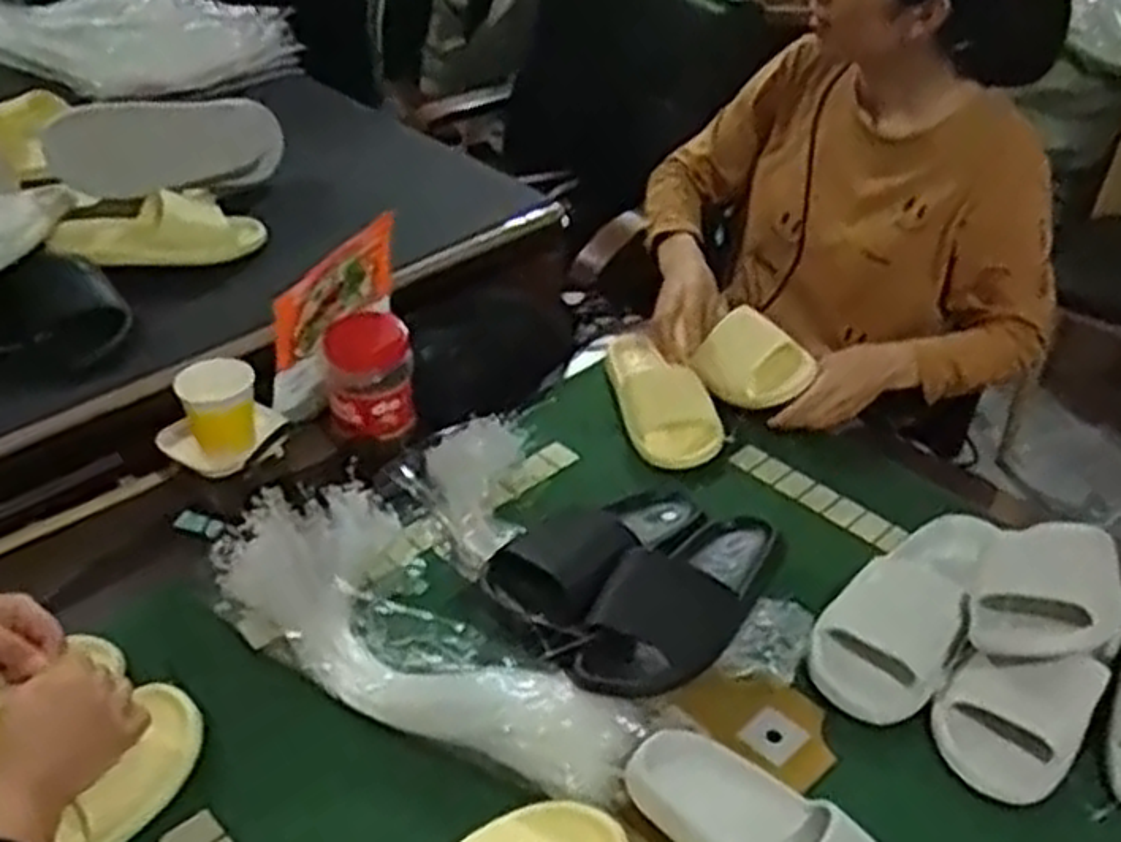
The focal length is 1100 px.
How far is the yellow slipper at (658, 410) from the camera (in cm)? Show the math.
Edges: (632, 332), (690, 469)
Physical size parallel to the image plane ≈ 17.2 cm
Size in the image = √((690 - 632)² + (469 - 332)²) = 149 px
Depth = focal length × physical size / size in the image = 1100 × 17.2 / 149 = 127.0 cm
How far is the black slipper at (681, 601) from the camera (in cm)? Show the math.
Edges: (735, 518), (631, 698)
Physical size parallel to the image plane ≈ 18.1 cm
Size in the image = √((735 - 631)² + (698 - 518)²) = 208 px
Depth = focal length × physical size / size in the image = 1100 × 18.1 / 208 = 95.7 cm
